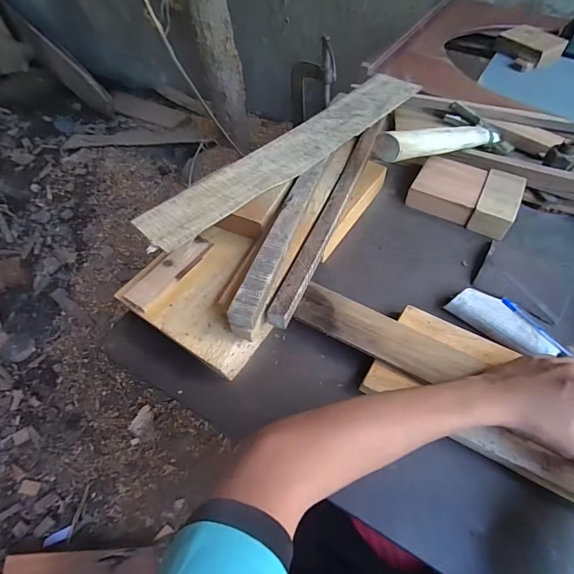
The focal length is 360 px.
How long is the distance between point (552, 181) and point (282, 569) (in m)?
0.58

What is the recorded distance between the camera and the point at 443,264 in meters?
0.48

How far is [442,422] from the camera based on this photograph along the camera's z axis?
0.968 feet

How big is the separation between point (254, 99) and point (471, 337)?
1.50 metres

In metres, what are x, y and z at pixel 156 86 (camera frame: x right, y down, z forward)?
(-0.623, -0.956, 1.737)

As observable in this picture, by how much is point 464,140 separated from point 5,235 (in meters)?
1.61

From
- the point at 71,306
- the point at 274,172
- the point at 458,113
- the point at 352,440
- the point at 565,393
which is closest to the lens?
the point at 352,440

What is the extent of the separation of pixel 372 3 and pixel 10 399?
170.2cm

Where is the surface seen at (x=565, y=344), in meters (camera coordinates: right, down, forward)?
(0.312, 0.064, 0.407)

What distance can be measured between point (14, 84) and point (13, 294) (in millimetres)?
1309

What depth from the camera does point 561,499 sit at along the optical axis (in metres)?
0.32

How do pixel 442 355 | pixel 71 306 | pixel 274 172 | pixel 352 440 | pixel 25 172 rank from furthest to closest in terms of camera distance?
pixel 25 172 > pixel 71 306 > pixel 274 172 > pixel 442 355 > pixel 352 440

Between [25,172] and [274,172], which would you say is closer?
[274,172]

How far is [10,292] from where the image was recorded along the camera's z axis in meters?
1.28

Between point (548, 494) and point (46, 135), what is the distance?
83.41 inches

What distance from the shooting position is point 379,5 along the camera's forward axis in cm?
119.6

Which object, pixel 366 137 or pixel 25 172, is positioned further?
pixel 25 172

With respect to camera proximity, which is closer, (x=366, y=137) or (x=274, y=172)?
(x=274, y=172)

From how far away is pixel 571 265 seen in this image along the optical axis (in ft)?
1.56

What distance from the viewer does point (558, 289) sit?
0.44 m

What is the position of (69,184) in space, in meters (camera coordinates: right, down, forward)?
(-0.916, -0.431, 1.535)

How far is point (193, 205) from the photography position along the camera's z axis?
413 millimetres

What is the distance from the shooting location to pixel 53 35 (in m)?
1.73
